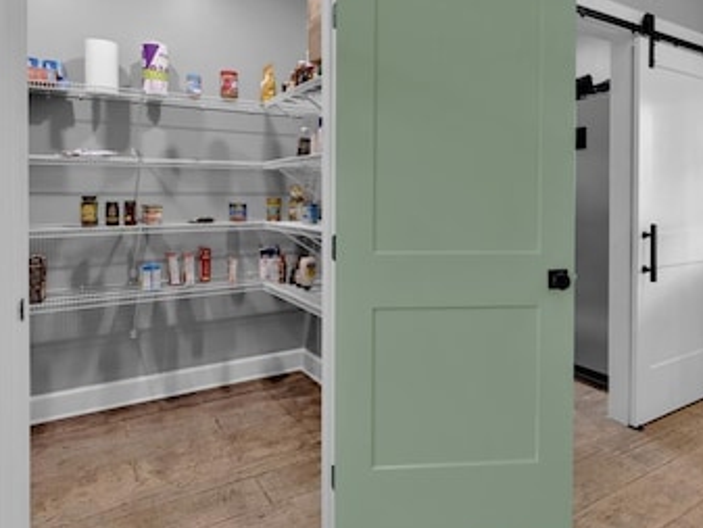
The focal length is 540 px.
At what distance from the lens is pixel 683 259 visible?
283 cm

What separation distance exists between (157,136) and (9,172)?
6.82 feet

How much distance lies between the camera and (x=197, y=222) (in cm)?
364

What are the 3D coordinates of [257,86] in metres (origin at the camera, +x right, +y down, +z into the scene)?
(-0.62, -1.24, 3.80)

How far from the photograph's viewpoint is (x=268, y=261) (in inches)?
143

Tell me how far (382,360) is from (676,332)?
78.9 inches

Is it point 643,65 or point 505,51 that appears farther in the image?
point 643,65

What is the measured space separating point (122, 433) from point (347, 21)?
2.54 metres

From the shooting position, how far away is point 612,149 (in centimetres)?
273

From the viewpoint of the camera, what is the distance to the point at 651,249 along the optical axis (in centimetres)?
266

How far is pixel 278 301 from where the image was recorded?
13.3 feet

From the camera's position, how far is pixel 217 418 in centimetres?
340

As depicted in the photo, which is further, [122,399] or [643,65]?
[122,399]

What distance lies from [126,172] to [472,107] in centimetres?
249

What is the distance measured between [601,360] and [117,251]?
10.3ft

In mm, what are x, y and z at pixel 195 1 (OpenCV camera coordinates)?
(-975, -1701, 3538)

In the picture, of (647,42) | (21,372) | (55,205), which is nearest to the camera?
(21,372)

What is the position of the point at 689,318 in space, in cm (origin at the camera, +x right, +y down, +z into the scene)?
(201, 34, 293)

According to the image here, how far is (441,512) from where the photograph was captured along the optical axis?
2004 millimetres

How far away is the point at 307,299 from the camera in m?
3.05

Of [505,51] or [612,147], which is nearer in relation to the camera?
[505,51]

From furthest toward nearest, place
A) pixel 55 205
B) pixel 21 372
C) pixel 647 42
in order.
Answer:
pixel 55 205 → pixel 647 42 → pixel 21 372

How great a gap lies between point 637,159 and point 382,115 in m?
1.62
